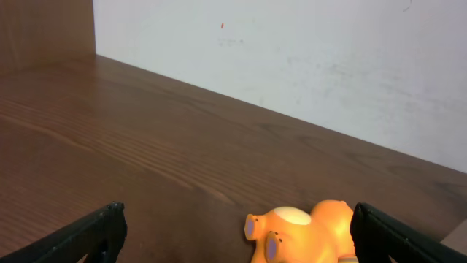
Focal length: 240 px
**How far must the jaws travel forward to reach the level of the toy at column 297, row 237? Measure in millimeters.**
81

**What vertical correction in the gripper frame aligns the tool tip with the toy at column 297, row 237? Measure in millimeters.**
down by 109

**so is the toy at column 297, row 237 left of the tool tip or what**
No

